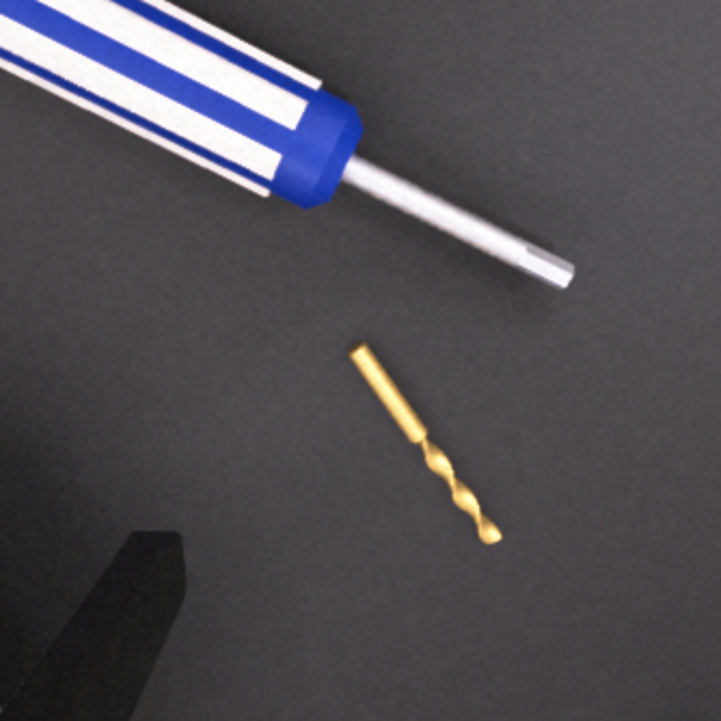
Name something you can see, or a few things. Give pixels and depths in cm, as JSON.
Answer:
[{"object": "screwdriver", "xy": [186, 85], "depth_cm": 14.4}]

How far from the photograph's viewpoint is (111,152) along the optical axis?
17.1cm

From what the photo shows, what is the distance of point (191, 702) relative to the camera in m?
0.221

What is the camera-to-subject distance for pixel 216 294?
0.590ft

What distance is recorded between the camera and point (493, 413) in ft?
0.606

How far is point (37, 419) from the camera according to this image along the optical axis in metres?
0.195

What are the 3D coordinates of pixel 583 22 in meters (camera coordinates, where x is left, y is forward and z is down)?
(-0.039, 0.153, -0.060)

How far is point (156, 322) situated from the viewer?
0.184 meters

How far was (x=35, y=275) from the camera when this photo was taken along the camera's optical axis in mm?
182

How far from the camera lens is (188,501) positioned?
19.9 cm

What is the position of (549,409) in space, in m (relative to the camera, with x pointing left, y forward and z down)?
(-0.039, 0.183, 0.010)
